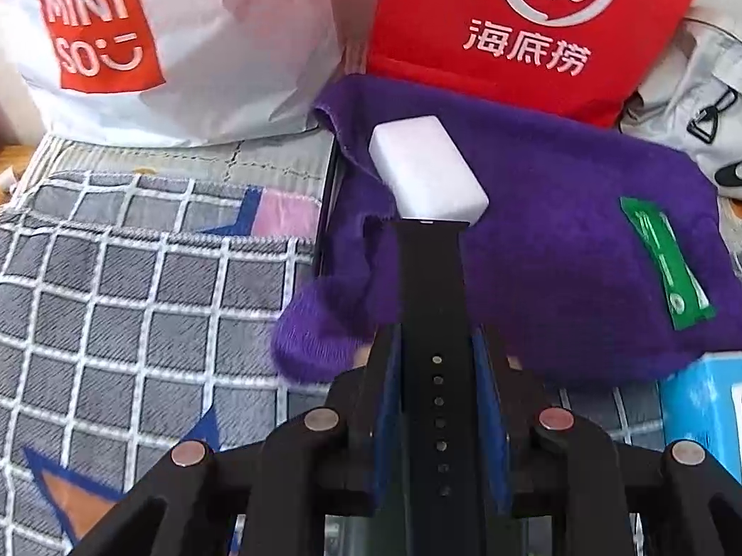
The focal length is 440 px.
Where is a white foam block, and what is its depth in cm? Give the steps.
Location: (416, 157)
Edge pixels: (392, 191), (462, 155)
Size in the image = √((462 − 392)² + (191 − 155)²) = 79 px
Actual size ≈ 5.4 cm
Depth = focal length × actual size / size in the image = 440 × 5.4 / 79 = 30.1 cm
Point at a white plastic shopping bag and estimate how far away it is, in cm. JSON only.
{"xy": [176, 15], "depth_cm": 16.6}
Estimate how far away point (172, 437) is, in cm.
18.0
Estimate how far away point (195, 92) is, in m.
0.219
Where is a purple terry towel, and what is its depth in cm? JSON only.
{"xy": [563, 276], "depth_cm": 30.0}
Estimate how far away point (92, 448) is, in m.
0.157
